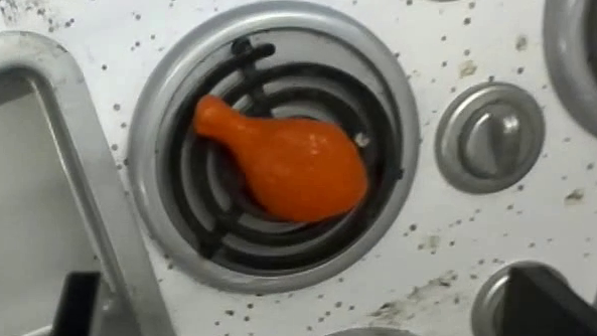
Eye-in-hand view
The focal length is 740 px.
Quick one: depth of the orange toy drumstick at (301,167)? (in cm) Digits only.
31.0

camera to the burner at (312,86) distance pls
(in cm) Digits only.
32.4

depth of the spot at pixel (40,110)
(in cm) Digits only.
35.3

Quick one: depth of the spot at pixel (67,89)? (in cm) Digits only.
29.2

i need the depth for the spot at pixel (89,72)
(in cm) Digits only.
30.2

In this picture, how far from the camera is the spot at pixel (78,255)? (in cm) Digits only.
37.5

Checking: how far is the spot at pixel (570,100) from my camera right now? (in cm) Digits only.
36.4

